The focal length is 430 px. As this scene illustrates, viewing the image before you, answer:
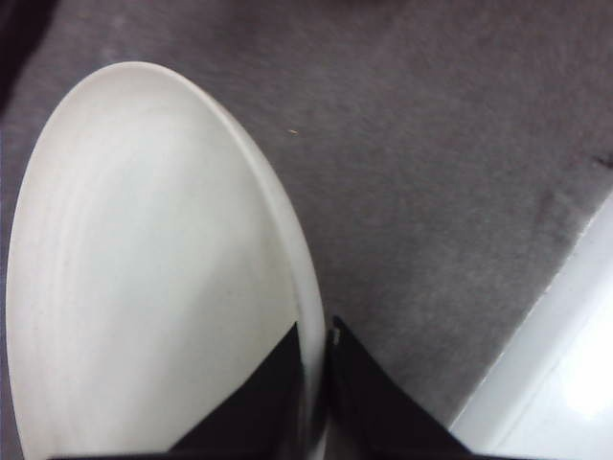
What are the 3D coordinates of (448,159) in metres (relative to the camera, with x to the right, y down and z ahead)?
(0.057, -0.030, 0.190)

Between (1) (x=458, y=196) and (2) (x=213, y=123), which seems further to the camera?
(1) (x=458, y=196)

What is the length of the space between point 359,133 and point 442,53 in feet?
0.164

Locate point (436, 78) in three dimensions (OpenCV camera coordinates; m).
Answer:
(0.052, -0.067, 0.195)

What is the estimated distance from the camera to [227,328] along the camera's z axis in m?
0.158

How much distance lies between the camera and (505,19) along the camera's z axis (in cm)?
18.8

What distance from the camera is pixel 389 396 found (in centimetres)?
8.4

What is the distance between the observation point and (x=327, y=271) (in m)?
0.200

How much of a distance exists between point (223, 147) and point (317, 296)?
6.8cm

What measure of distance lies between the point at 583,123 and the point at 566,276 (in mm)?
62

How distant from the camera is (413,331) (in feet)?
0.618

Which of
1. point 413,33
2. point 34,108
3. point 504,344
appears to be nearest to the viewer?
point 504,344

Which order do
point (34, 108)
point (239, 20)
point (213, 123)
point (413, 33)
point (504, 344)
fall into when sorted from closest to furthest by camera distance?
point (213, 123), point (504, 344), point (413, 33), point (239, 20), point (34, 108)

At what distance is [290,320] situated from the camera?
135mm

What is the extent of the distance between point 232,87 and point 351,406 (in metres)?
0.185

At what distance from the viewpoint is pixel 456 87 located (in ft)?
0.630

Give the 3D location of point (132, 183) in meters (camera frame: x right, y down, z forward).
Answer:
(-0.083, -0.020, 0.196)

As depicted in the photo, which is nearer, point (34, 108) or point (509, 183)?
point (509, 183)

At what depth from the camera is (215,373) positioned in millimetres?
163

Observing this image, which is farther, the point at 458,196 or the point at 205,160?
the point at 458,196

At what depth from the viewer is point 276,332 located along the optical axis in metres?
0.140

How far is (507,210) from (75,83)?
0.246 meters

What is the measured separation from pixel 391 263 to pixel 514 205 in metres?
0.056
